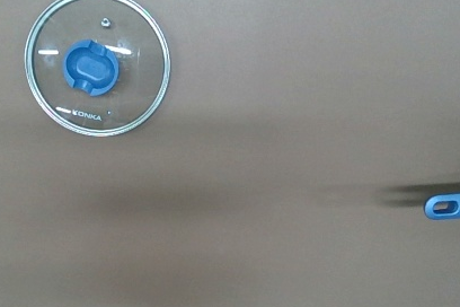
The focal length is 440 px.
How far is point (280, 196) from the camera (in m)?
0.578
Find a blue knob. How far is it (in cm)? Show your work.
Location: (90, 67)
Opposite edges: (66, 57), (118, 78)
Apparent size = sqrt((118 - 66)^2 + (78 - 57)^2) = 56 px
Actual size: about 6.2 cm
Depth = focal length * actual size / apparent size = 440 * 6.2 / 56 = 48.7 cm
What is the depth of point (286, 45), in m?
0.526
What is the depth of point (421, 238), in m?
0.599
